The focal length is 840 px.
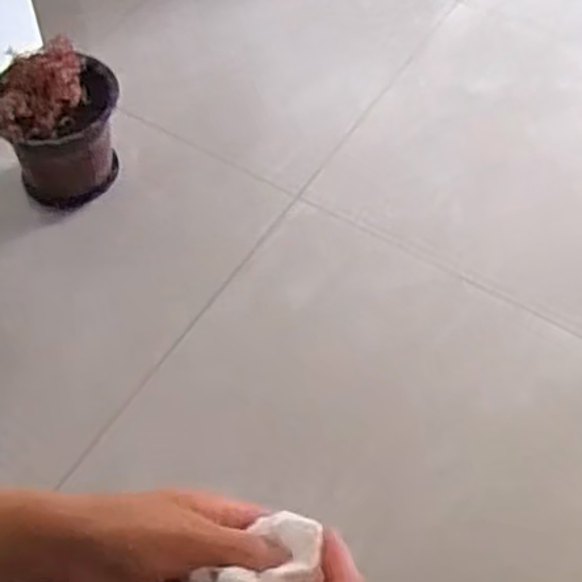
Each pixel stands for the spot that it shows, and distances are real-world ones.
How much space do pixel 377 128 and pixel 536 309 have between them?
0.521 m

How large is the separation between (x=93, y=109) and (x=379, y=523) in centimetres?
86.5

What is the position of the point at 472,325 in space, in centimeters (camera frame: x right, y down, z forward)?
(33.0, 6.0, 158.8)

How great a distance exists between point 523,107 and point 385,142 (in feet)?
1.033

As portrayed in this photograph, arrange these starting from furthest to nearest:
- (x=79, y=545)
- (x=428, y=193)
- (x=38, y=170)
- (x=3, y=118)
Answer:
(x=428, y=193), (x=38, y=170), (x=3, y=118), (x=79, y=545)

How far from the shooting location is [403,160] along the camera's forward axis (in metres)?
1.815

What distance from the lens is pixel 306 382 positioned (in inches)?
62.64

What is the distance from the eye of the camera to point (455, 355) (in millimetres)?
1556

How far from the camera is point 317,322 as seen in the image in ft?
5.314

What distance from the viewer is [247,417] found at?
159.2 cm

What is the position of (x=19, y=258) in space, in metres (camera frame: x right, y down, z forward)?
(-0.536, -0.063, 1.611)

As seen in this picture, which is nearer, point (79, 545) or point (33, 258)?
point (79, 545)

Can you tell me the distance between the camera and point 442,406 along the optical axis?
1528 millimetres

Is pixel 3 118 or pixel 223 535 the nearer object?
pixel 223 535

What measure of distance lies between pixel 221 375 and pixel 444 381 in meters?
0.409

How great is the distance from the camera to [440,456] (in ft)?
4.884

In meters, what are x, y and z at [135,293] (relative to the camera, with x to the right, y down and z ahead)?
(-0.304, 0.006, 1.631)

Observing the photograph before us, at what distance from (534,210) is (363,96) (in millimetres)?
444

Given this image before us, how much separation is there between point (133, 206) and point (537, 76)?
939 millimetres

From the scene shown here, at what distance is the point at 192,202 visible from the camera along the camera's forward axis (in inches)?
64.99

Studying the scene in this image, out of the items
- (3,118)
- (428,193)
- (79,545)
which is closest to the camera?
(79,545)

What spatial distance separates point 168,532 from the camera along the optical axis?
42.6 centimetres

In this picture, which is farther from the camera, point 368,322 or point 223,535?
point 368,322
